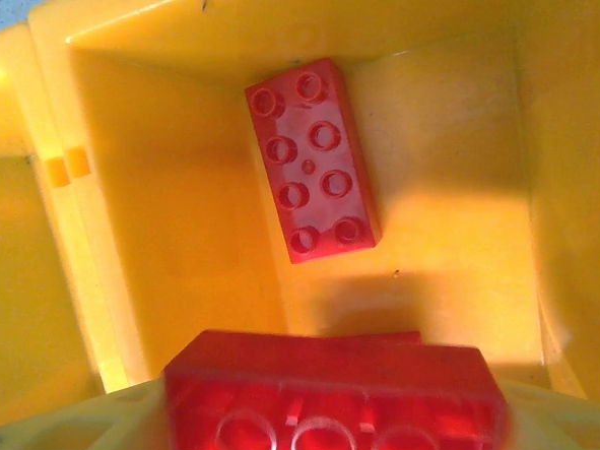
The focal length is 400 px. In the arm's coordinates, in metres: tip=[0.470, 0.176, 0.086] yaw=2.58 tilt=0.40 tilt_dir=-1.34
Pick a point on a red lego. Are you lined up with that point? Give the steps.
Red lego: pixel (332, 406)
Where the gripper would land: (329, 395)
Error right in the picture ≈ 0.007 m
Error up in the picture ≈ 0.010 m (measured parallel to the ground, though from here the point appears below the landing spot)
Picture right, in the arm's axes = (cos(yaw), sin(yaw)) = (cos(2.58), sin(2.58)) = (-0.846, 0.533)
Picture up, in the arm's axes = (-sin(yaw), cos(yaw)) = (-0.533, -0.846)
Move = error right × picture right + error up × picture up = 0.007 × (-0.846, 0.533) + 0.010 × (-0.533, -0.846) = (-0.011, -0.005) m
Goal = tip + move = (0.470, 0.176) + (-0.011, -0.005) = (0.459, 0.171) m
Distance to move = √((-0.011)² + (-0.005)²) = 0.012 m
Lined up (within 0.02 m)? 0.012 < 0.02, so yes
